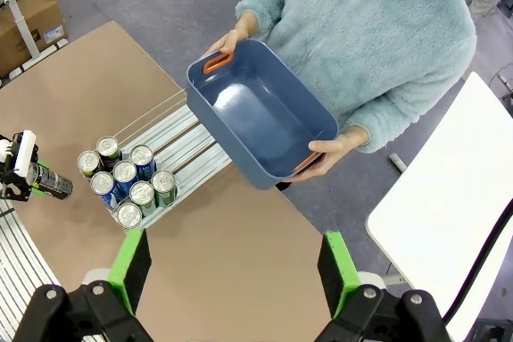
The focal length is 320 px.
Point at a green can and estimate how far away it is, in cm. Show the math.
Pixel: (162, 180)
Opposite edges: (154, 190), (176, 185)
Span in the image = √((176 - 154)² + (190 - 185)²) = 23 px
True span ≈ 4.8 cm
Depth = focal length · true span / span in the image = 320 · 4.8 / 23 = 66.8 cm
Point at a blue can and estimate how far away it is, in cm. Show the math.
Pixel: (125, 176)
Opposite edges: (116, 182), (136, 172)
Span in the image = √((136 - 116)² + (182 - 172)²) = 22 px
True span ≈ 4.9 cm
Depth = focal length · true span / span in the image = 320 · 4.9 / 22 = 71.3 cm
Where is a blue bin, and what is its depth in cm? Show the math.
Pixel: (258, 110)
Opposite edges: (218, 141), (295, 76)
Span in the image = √((295 - 218)² + (141 - 76)²) = 101 px
True span ≈ 21.0 cm
Depth = focal length · true span / span in the image = 320 · 21.0 / 101 = 66.5 cm
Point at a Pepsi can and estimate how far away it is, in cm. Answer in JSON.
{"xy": [103, 185], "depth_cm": 64.4}
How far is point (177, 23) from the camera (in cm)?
222.6
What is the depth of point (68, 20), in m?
2.104
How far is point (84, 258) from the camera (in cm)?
70.1
